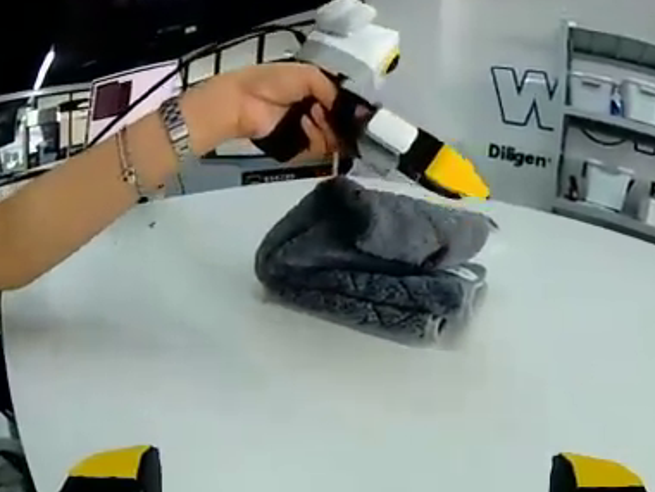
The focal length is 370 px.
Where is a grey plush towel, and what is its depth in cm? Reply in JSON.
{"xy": [376, 261], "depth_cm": 30.0}
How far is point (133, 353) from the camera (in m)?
0.231
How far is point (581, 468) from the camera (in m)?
0.077
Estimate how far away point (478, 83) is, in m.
2.430
